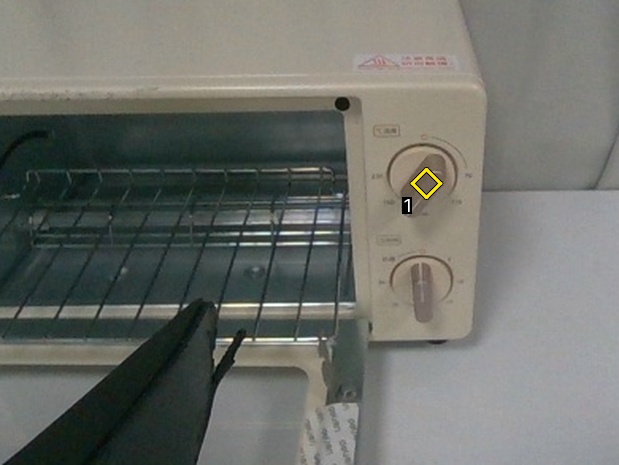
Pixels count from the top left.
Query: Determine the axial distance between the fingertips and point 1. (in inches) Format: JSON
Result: {"value_in": 7.9}
